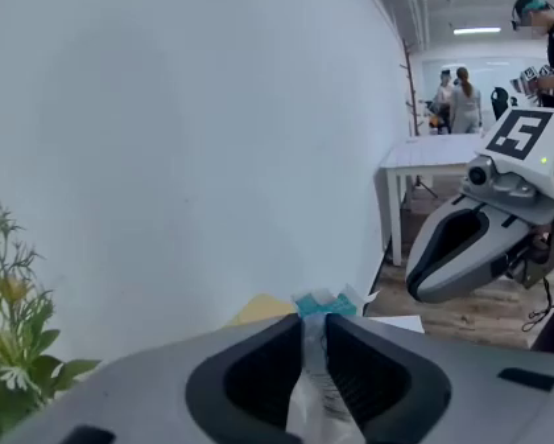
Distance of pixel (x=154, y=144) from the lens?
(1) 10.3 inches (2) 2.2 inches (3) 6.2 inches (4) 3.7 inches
1
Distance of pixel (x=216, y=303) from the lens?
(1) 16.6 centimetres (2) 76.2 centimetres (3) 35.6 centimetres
3
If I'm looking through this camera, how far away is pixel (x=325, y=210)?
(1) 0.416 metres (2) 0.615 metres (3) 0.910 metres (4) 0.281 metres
2
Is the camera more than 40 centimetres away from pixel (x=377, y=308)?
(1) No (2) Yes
2
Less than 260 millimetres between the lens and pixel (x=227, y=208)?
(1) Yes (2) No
2
